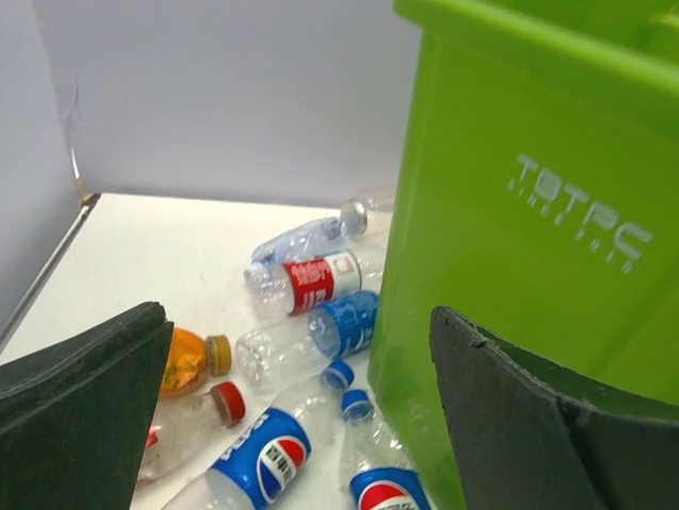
How far does the lime-green bin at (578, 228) sit from the gripper fingertips? Answer in a sentence. Answer: From the fingertips, the distance to the lime-green bin comes to 14.4 centimeters.
